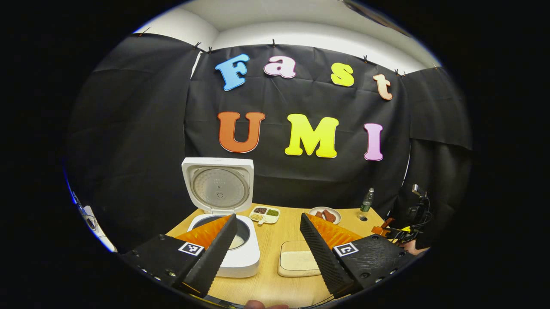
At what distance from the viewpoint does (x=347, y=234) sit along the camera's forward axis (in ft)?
0.286

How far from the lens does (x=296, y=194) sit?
854 mm

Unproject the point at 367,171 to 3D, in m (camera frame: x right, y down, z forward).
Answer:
(0.644, 0.122, 0.782)

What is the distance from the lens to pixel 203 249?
2.47 inches

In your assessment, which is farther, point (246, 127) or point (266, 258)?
point (246, 127)

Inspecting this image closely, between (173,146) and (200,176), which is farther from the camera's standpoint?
(173,146)

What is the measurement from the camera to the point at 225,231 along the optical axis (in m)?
0.102

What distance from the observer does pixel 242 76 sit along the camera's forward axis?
2.551 feet

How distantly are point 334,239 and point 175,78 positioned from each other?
1106 millimetres

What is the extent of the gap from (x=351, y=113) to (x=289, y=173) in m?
0.606

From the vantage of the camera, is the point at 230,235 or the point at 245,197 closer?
the point at 230,235

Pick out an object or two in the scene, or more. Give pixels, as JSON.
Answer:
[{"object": "rice cooker", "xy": [234, 253]}]

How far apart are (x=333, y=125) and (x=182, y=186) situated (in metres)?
1.119

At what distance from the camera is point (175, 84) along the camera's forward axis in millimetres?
616

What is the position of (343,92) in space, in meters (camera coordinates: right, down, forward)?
(0.464, -0.477, 0.730)

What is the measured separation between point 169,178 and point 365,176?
1.310 m

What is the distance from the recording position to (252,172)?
1.327ft

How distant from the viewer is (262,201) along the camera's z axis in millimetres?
871
